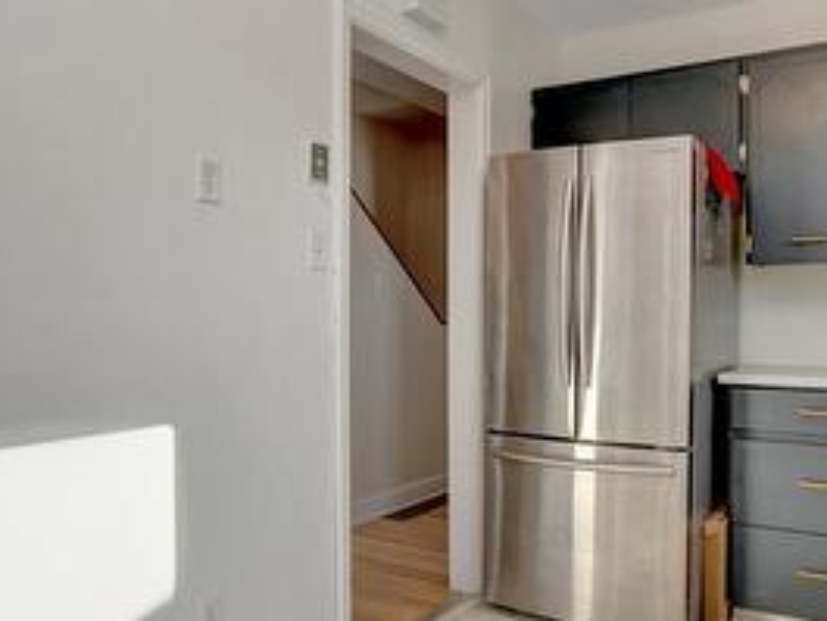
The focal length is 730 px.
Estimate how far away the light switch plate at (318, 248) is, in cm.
217.4
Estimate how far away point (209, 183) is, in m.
1.833
